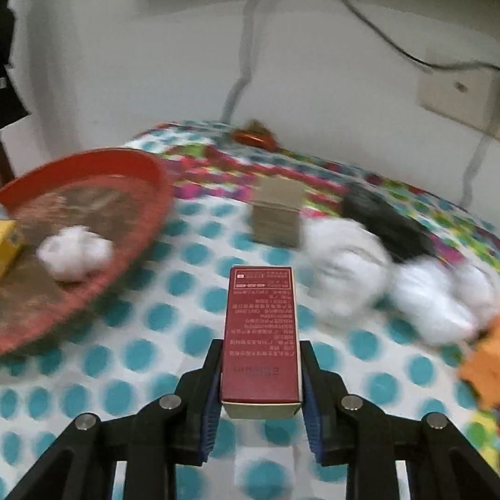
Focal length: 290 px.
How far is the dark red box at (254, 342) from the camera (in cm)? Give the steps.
Real span ≈ 2.9 cm
Edges: (223, 341), (300, 344)
Span in pixels = sqrt((300 - 223)^2 + (344 - 341)^2) = 77 px
Distance = focal length * real span / span in pixels = 290 * 2.9 / 77 = 10.9 cm
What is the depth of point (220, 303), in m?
0.205
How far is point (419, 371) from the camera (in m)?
0.166
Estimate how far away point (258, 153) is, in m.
0.388
